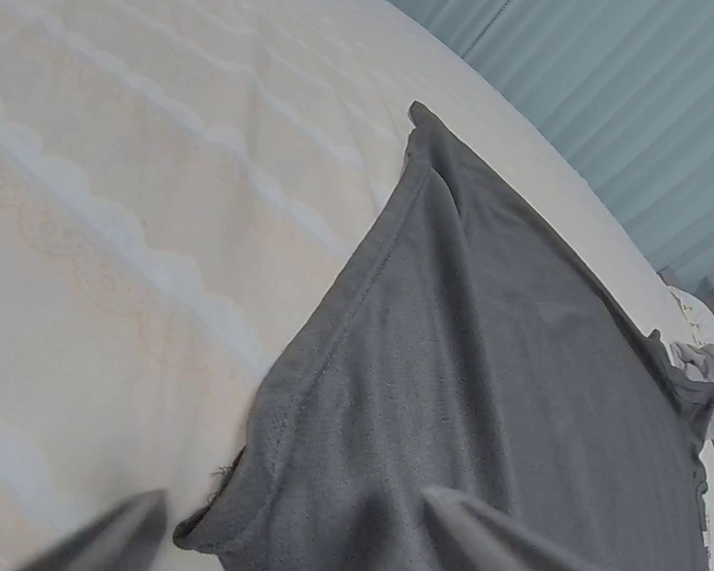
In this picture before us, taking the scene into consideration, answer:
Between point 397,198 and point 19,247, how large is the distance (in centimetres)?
19.5

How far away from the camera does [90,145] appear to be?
0.409ft

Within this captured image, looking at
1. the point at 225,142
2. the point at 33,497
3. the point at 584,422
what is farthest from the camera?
the point at 584,422

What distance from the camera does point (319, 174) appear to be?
0.679 feet

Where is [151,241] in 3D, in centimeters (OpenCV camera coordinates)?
(-7.2, -1.7, 12.0)

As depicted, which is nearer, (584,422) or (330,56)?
(584,422)

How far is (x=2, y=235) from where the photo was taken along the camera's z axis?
0.288 feet

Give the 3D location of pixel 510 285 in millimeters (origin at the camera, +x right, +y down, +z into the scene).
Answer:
(108, -1, 260)

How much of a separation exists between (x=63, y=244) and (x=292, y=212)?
101mm

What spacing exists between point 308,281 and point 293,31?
32.3 cm

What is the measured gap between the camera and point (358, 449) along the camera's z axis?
0.390 feet

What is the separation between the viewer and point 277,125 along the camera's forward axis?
212mm

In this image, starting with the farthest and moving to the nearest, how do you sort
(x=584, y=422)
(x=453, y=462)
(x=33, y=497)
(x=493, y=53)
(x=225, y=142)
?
(x=493, y=53) > (x=584, y=422) > (x=225, y=142) > (x=453, y=462) > (x=33, y=497)

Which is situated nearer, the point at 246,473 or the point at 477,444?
the point at 246,473

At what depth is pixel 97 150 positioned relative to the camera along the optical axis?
126 millimetres

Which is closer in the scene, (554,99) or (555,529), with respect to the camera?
(555,529)

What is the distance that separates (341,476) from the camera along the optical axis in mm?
109

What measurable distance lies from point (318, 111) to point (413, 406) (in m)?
0.207

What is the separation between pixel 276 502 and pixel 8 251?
11.4cm

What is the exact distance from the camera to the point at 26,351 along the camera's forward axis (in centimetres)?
7.9

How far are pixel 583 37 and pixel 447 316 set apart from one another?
5.319 feet

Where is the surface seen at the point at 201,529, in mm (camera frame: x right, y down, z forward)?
(-39, 63, 81)

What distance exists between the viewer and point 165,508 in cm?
8.1
